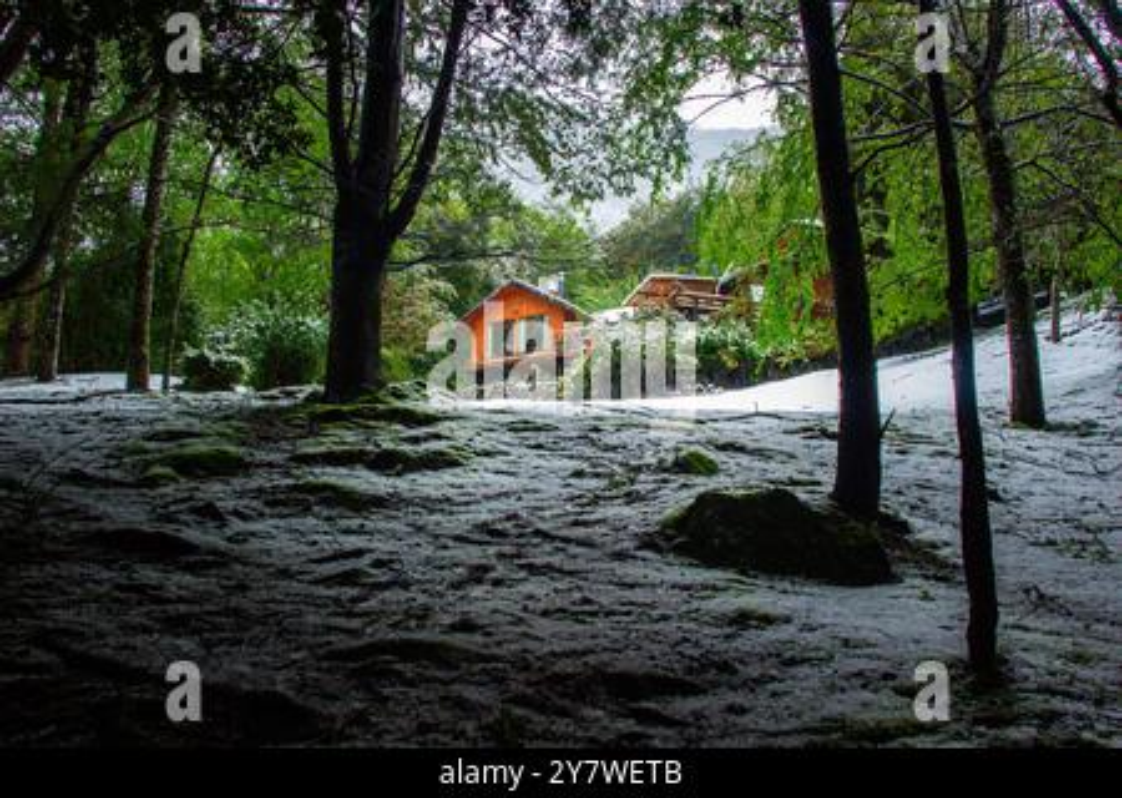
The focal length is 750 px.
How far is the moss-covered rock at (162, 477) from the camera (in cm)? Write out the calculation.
Edges: (139, 478), (178, 474)
Real size ≈ 27.0 cm
Apparent size = √((178 - 139)² + (478 - 474)²) = 39 px
Distance = focal length · real size / apparent size = 750 · 27.0 / 39 = 519.2 cm
